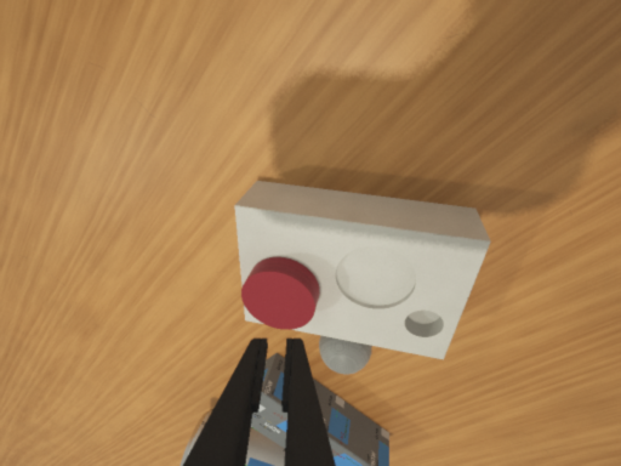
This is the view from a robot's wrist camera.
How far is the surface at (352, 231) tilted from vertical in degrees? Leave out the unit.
90
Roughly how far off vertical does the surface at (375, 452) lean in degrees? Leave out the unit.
0
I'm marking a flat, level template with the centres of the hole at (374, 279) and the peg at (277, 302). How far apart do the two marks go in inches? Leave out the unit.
2.2
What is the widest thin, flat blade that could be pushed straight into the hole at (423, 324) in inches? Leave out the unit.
0.9
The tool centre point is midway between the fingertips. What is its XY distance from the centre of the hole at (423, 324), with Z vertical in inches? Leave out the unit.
3.5
